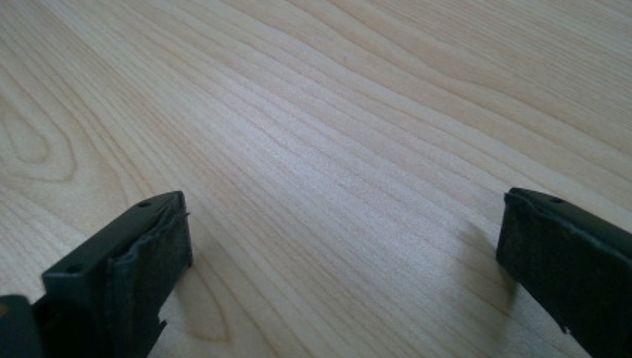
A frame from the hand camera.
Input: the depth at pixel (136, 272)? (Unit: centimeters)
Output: 6.0
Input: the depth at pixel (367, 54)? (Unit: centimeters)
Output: 13.6
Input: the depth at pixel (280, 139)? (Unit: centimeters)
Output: 11.6
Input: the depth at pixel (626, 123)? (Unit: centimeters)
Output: 12.3
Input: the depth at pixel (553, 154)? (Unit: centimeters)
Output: 11.6
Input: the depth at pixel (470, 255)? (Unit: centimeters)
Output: 9.8
